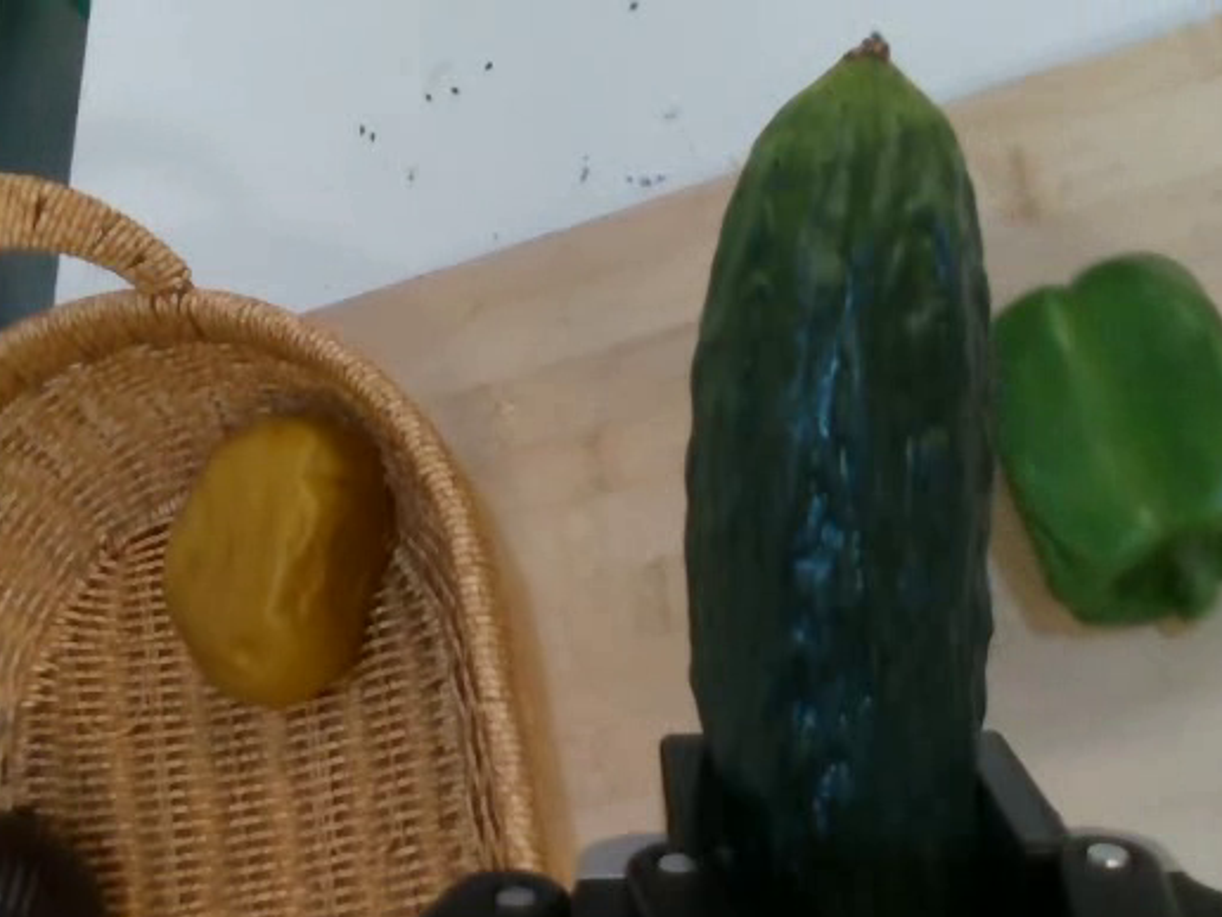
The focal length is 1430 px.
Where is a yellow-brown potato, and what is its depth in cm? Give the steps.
Position in the image: (278, 555)
Opposite edges: (232, 695), (320, 420)
Size in the image = √((320 − 232)² + (695 − 420)²) = 289 px
True size ≈ 8.9 cm
Distance = focal length × true size ÷ size in the image = 1430 × 8.9 ÷ 289 = 44.0 cm
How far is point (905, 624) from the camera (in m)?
0.15
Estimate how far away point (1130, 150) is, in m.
0.41
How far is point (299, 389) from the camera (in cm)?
45.7
